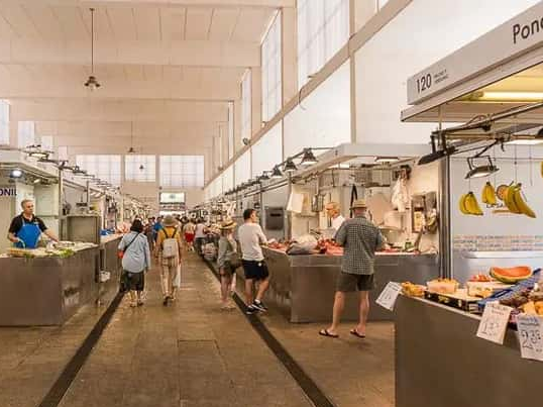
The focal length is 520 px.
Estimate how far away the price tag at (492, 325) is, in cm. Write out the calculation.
Opposite edges: (497, 301), (486, 340)
Actual span ≈ 21.8 cm
Span in the image = √((497 − 486)² + (340 − 301)²) = 41 px
Depth = focal length × actual span ÷ span in the image = 520 × 21.8 ÷ 41 = 276.5 cm
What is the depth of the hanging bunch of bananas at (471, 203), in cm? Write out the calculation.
Opposite edges: (459, 208), (482, 209)
Actual span ≈ 26.3 cm
Span in the image = √((482 − 459)² + (209 − 208)²) = 23 px
Depth = focal length × actual span ÷ span in the image = 520 × 26.3 ÷ 23 = 594.6 cm
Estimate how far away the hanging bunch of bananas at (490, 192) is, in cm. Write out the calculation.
Opposite edges: (486, 181), (492, 206)
Actual span ≈ 28.7 cm
Span in the image = √((492 − 486)² + (206 − 181)²) = 26 px
Depth = focal length × actual span ÷ span in the image = 520 × 28.7 ÷ 26 = 574.0 cm
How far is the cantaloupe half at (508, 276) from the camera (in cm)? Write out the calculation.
Opposite edges: (488, 274), (532, 272)
Actual span ≈ 32.4 cm
Span in the image = √((532 − 488)² + (274 − 272)²) = 44 px
Depth = focal length × actual span ÷ span in the image = 520 × 32.4 ÷ 44 = 382.9 cm
